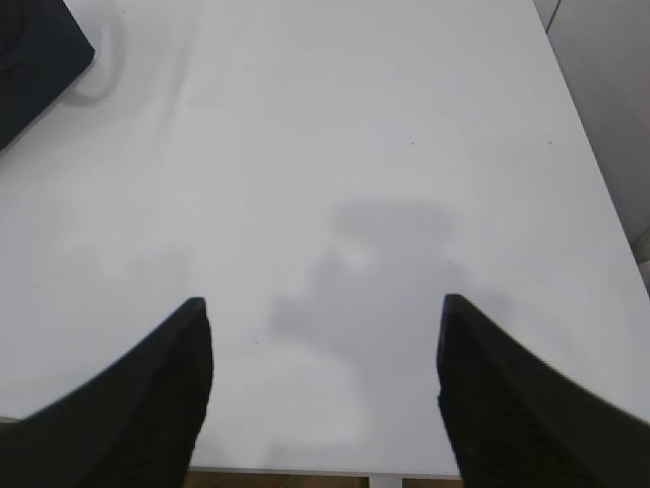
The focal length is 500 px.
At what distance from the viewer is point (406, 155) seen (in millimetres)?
445

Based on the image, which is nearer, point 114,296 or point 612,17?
point 114,296

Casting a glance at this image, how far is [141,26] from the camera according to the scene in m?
0.546

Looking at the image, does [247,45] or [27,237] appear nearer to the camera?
[27,237]

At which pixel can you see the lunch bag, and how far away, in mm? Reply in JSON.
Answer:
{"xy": [31, 56], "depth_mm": 427}

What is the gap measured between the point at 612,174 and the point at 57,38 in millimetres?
614

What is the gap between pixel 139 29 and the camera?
543 mm

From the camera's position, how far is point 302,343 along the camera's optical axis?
13.70 inches

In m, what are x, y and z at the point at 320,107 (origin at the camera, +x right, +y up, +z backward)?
(-0.007, 0.113, -0.479)

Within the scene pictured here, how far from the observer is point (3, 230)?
1.304 feet

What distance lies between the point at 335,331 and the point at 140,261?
0.159 metres

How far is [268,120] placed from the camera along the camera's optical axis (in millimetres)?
467

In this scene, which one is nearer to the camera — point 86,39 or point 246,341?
point 246,341

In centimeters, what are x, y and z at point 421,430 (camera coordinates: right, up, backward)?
(6.0, -13.0, -31.7)

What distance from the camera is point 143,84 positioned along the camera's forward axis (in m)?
0.494

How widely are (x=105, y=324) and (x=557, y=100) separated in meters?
0.446

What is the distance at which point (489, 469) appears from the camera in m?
0.091

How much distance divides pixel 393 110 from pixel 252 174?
0.151 meters
